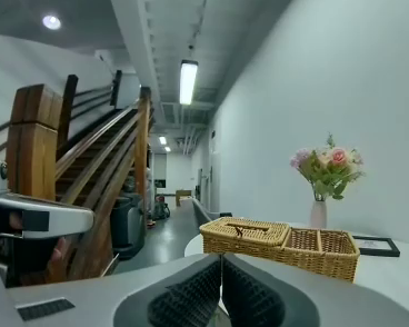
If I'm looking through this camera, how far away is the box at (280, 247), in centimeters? 26.2 centimeters
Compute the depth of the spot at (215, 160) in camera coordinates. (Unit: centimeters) 344.7 centimeters
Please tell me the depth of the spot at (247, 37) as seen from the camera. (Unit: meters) 1.779 meters
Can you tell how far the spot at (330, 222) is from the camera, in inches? 25.1 inches
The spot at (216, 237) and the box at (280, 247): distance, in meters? 0.135 meters
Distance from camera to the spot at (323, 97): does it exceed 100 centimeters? no
